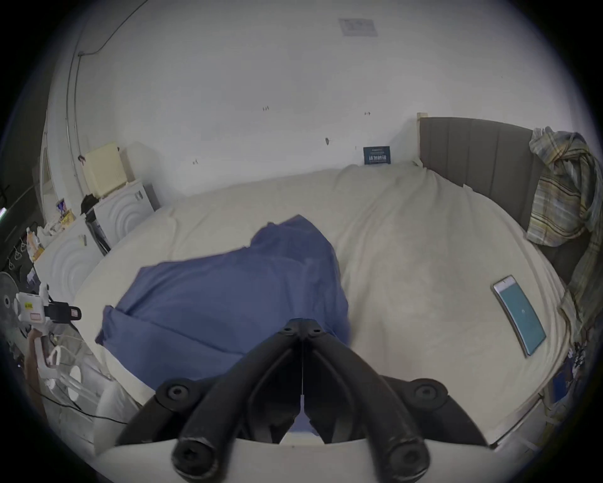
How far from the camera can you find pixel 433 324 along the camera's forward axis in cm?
19.6

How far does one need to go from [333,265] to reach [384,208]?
0.306 metres

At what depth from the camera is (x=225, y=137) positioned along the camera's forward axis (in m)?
1.023

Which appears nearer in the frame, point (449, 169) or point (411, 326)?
point (411, 326)

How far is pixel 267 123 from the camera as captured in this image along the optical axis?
37.65 inches

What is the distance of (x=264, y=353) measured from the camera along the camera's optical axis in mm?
68

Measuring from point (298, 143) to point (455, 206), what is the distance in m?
0.937

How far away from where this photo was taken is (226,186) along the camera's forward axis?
1.231 meters

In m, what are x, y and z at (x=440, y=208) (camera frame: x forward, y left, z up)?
(0.410, -0.405, 0.096)

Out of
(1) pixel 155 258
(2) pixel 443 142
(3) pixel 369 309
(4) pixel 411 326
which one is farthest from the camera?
(2) pixel 443 142

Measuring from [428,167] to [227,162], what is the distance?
129.4 cm

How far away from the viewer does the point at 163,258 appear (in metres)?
0.492

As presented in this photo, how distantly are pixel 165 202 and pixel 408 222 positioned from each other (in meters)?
1.874

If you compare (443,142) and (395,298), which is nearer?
(395,298)

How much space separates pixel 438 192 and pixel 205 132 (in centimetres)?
140.5

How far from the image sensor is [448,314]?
0.199 metres

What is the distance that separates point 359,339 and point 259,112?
1230 mm

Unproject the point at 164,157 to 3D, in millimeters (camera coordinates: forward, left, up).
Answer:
(1115, 1168, 716)

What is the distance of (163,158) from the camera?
3.676ft

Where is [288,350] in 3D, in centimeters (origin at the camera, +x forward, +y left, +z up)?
(7.7, 0.6, -5.3)

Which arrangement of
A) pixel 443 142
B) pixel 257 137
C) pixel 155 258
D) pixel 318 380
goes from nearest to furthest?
pixel 318 380, pixel 155 258, pixel 443 142, pixel 257 137

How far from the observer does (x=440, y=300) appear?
22.2 centimetres
